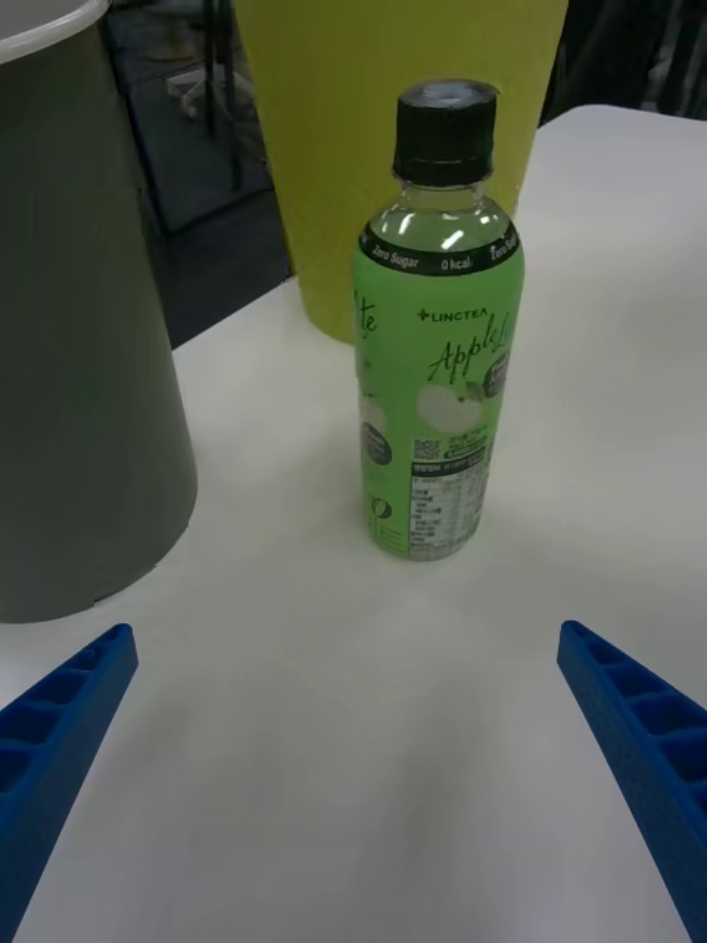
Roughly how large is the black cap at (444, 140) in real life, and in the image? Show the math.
Real span ≈ 3.2 cm
Endpoints: (441, 185), (449, 79)
Apparent span = √((449 − 441)² + (185 − 79)²) = 106 px
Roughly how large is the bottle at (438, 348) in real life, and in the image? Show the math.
Real span ≈ 20.4 cm
Endpoints: (438, 81), (438, 557)
Apparent span = 557 − 81 = 476 px
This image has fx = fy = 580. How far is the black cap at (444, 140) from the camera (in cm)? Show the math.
Depth = focal length × real span ÷ apparent span = 580 × 3.2 ÷ 106 = 17.5 cm
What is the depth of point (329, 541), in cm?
31.7
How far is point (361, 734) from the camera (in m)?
0.249
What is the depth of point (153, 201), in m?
2.001
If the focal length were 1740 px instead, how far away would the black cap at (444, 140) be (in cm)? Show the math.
Depth = focal length × real span ÷ apparent span = 1740 × 3.2 ÷ 106 = 52.5 cm
